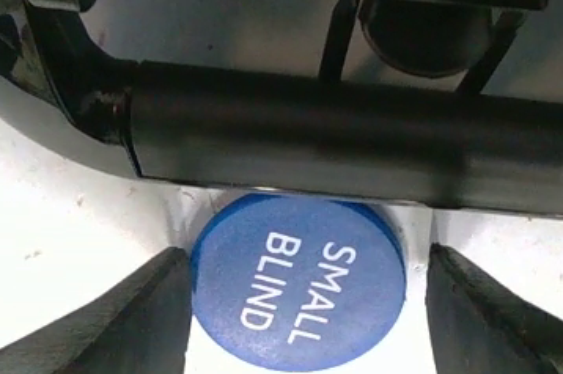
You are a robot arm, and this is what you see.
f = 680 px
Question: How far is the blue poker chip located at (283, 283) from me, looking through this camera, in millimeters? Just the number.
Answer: 141

